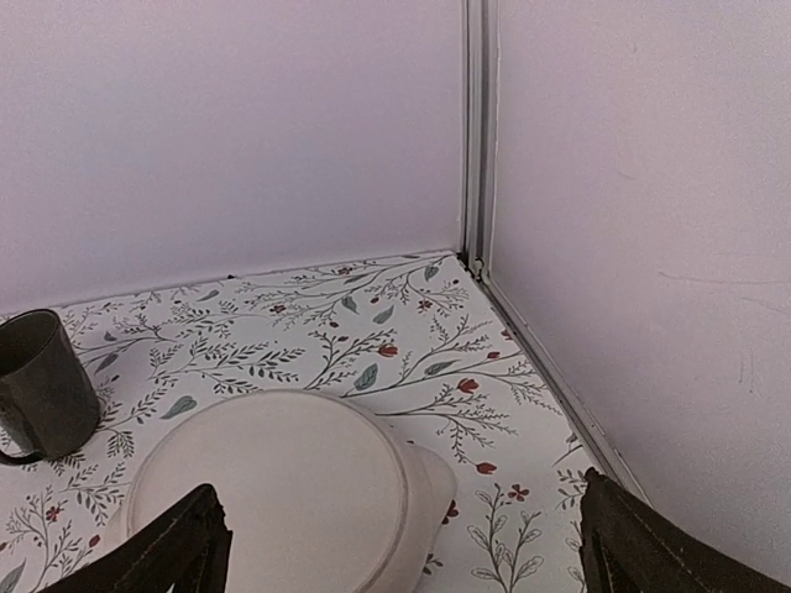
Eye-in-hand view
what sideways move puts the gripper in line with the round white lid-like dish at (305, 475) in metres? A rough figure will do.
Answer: Roughly 0.05 m left.
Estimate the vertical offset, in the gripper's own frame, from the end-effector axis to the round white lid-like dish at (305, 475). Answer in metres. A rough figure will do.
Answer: The up/down move of the end effector in its own frame that lines it up with the round white lid-like dish at (305, 475) is 0.09 m down.
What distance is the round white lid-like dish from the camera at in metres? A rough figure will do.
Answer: The camera is 0.21 m from the round white lid-like dish.
